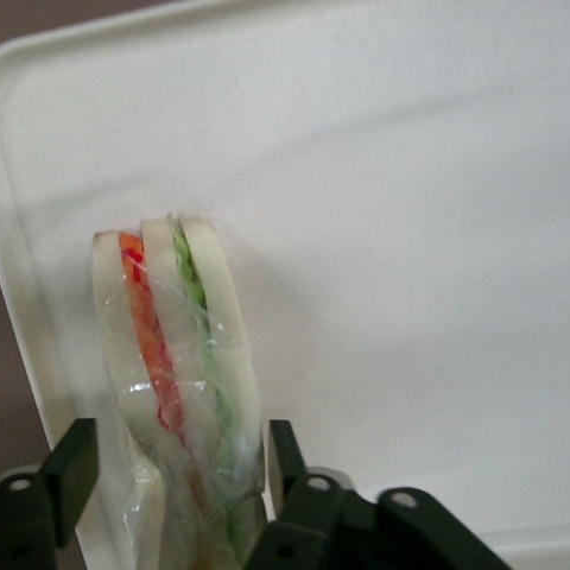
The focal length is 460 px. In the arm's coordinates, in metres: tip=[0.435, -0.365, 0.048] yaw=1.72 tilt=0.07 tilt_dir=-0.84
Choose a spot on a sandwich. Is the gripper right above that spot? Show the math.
Sandwich: pixel (178, 392)
Going straight down, the gripper lands at: (185, 438)
Error right in the picture ≈ 0.000 m
Error up in the picture ≈ 0.021 m
Picture right, in the arm's axes = (cos(yaw), sin(yaw)) = (cos(1.72), sin(1.72)) = (-0.149, 0.989)
Picture up, in the arm's axes = (-sin(yaw), cos(yaw)) = (-0.989, -0.149)
Move = error right × picture right + error up × picture up = 0.000 × (-0.149, 0.989) + 0.021 × (-0.989, -0.149) = (-0.021, -0.003) m
Target = tip + move = (0.435, -0.365) + (-0.021, -0.003) = (0.414, -0.368) m
Length of the move = √((-0.021)² + (-0.003)²) = 0.021 m
Lined up (within 0.02 m)? 0.021 ≥ 0.02, so no
